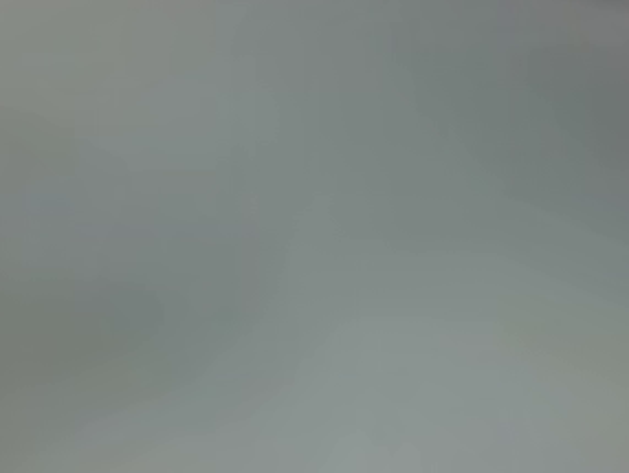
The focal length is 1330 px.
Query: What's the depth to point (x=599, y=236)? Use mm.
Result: 447
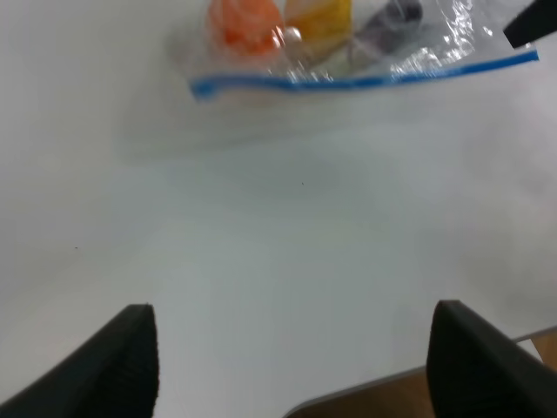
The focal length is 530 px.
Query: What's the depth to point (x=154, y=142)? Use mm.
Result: 469
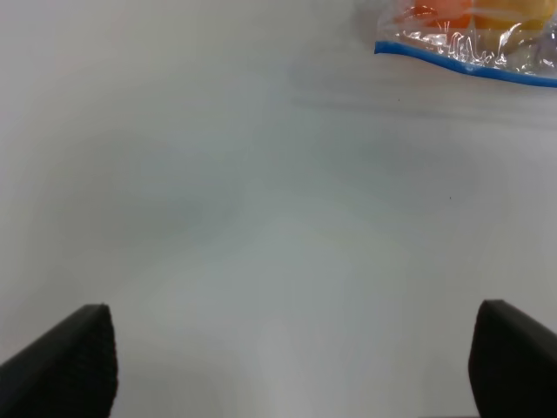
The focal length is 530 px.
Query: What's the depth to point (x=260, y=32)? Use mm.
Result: 545
